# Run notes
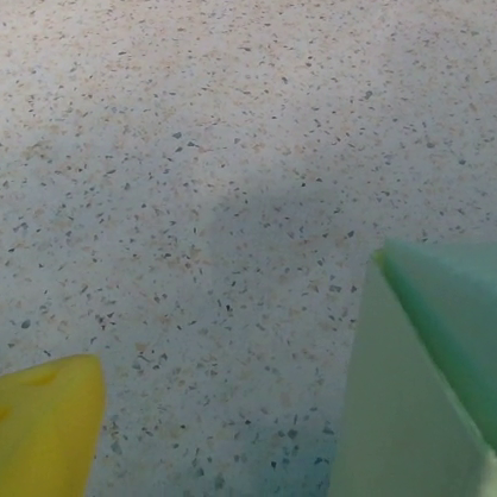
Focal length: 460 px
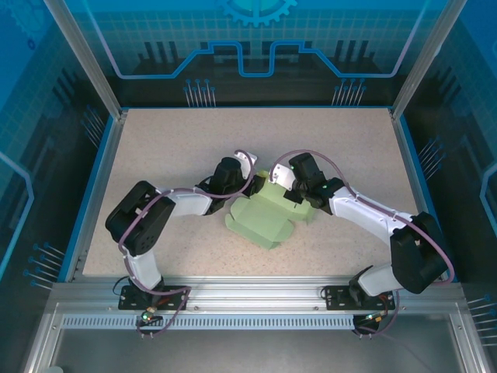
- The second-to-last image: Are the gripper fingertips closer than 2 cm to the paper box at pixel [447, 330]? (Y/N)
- N.
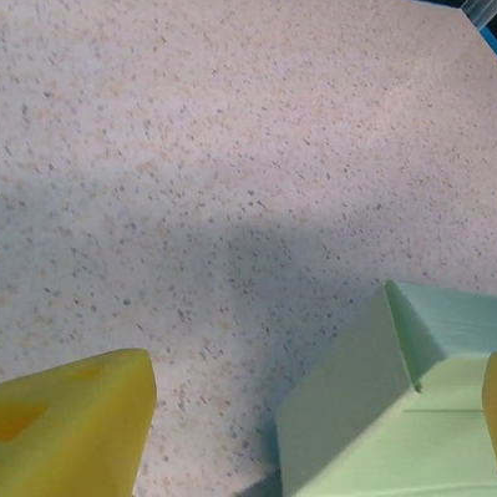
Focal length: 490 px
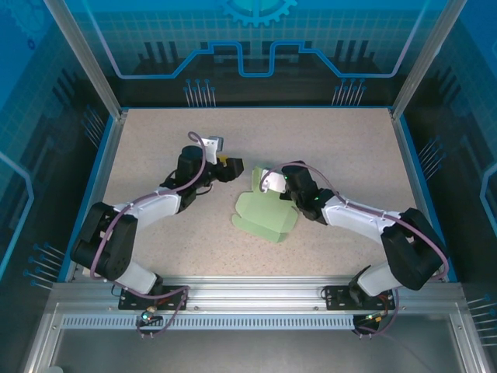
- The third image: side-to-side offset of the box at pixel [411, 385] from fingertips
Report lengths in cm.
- Right 2.9 cm.
